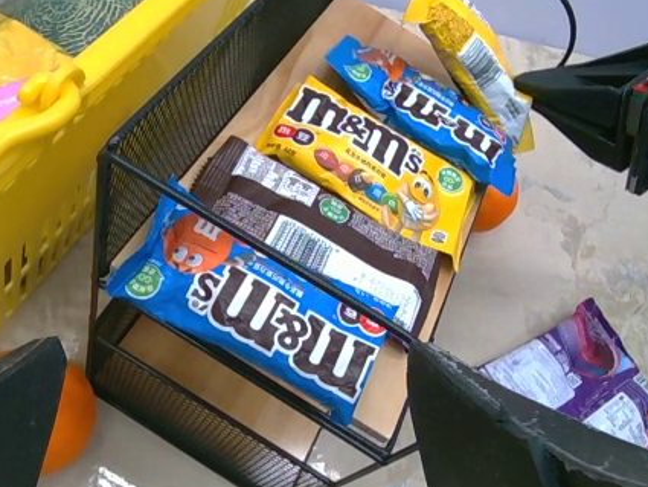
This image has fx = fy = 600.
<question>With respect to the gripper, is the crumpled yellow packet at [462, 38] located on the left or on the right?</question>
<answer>Right, judging by the image.</answer>
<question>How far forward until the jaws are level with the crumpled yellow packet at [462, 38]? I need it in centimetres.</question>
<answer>24.3 centimetres.</answer>
